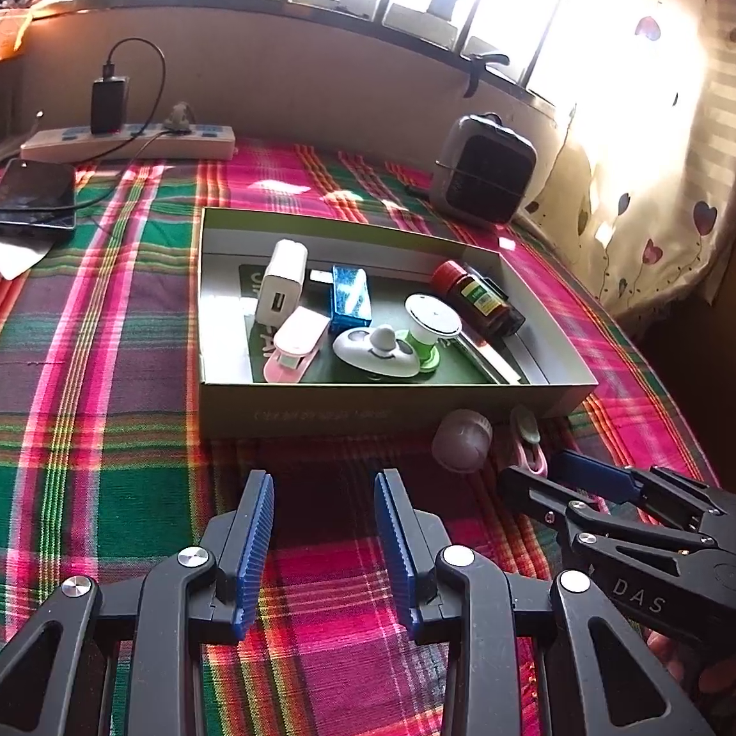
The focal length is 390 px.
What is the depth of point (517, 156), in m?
0.37
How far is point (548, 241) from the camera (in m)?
0.53
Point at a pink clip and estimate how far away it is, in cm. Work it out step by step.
Location: (298, 339)
Edges: (273, 338), (314, 356)
Apparent size = √((314 − 273)² + (356 − 338)²) = 45 px
Real size ≈ 2.0 cm
Distance = focal length × real size / apparent size = 390 × 2.0 / 45 = 17.3 cm
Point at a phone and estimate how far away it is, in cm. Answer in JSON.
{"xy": [28, 183], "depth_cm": 23.4}
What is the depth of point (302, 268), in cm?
20.8
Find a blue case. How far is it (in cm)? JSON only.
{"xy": [348, 298], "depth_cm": 22.6}
